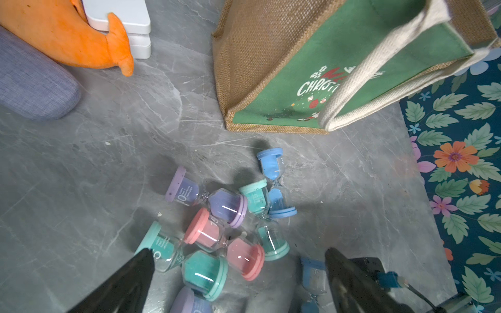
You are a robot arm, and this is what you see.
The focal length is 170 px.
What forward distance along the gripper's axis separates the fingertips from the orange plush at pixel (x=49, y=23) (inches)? about 5.9 in
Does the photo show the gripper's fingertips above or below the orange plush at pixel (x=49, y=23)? below
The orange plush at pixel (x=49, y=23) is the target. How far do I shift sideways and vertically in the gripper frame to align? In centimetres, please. 19.2 cm left, then 12.2 cm up
